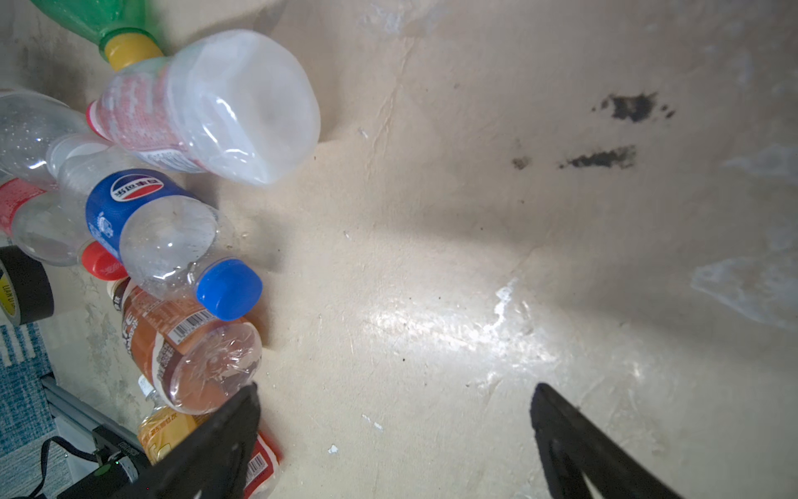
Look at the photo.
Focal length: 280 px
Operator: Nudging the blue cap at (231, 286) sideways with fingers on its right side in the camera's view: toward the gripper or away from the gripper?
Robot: away from the gripper
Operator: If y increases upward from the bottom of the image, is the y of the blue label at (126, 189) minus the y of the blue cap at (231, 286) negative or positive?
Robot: positive
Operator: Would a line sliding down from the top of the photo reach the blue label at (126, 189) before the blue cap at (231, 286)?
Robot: yes
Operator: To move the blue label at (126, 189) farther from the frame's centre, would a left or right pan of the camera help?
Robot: right
